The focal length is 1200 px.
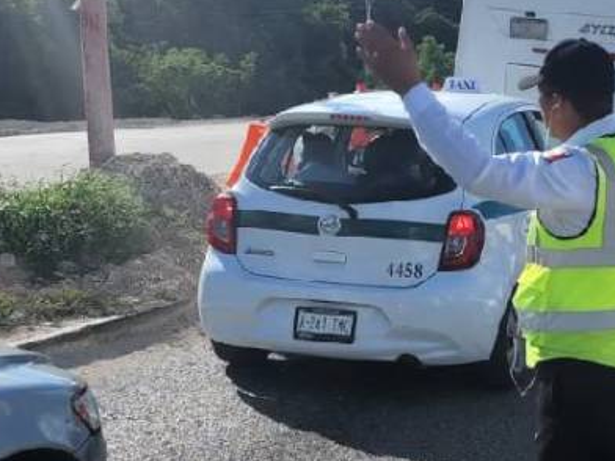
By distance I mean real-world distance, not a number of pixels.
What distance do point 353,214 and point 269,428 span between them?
117 cm

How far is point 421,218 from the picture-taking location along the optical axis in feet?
20.0

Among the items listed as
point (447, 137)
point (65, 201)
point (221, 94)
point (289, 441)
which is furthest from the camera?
point (221, 94)

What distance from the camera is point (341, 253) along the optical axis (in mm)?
6201

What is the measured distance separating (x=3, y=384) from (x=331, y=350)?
9.51 ft

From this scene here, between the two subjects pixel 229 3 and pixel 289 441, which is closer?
pixel 289 441

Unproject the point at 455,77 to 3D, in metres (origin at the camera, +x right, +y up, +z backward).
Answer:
(1.40, 1.44, -11.16)

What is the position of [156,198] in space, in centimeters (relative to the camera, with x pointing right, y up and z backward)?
(-143, 31, -1168)

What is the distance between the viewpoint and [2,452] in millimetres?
3348

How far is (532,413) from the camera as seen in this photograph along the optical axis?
19.7 feet

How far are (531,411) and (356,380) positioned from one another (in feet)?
3.58

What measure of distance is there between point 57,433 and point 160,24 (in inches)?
2469

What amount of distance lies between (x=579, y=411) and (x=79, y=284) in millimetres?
6498

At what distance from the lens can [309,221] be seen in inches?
246

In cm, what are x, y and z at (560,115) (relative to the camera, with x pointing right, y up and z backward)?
(69, 31, -318)

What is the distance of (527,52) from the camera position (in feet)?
38.3

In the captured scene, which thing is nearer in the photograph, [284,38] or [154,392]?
[154,392]

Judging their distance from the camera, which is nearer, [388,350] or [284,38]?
[388,350]

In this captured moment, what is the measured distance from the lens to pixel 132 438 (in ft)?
19.0

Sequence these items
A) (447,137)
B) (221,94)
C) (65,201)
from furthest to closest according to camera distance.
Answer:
1. (221,94)
2. (65,201)
3. (447,137)

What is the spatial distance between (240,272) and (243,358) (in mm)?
752

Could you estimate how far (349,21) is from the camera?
2742 inches

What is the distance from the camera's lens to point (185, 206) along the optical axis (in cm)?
1191
